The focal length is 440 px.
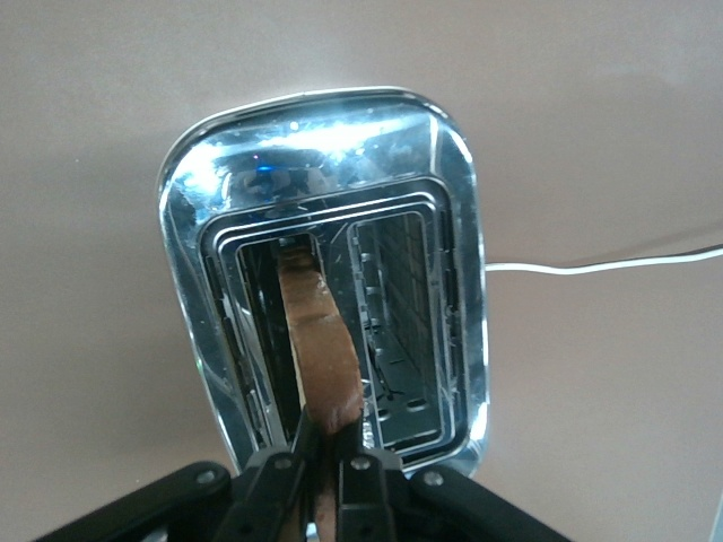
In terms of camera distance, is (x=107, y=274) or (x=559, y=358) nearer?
(x=107, y=274)

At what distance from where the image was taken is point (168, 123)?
0.336 m

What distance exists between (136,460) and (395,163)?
1.312ft

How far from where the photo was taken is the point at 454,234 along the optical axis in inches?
8.62

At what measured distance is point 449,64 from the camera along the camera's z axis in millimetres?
368

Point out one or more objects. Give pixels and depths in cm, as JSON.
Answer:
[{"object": "brown slice", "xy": [321, 349], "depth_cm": 14.9}]

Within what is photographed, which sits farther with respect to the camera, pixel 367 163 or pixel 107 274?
pixel 107 274

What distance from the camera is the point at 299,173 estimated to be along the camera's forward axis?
0.192m

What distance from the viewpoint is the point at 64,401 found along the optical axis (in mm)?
388

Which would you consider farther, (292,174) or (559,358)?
(559,358)

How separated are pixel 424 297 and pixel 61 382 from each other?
0.340 m

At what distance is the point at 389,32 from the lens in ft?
1.146

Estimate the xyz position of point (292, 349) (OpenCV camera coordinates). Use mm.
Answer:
(-38, 40, 229)

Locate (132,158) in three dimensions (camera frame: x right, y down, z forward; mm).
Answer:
(-181, -89, 339)

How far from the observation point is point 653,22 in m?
0.395

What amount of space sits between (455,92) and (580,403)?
0.396m

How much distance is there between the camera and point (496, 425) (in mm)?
511

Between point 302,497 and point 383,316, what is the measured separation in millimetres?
223
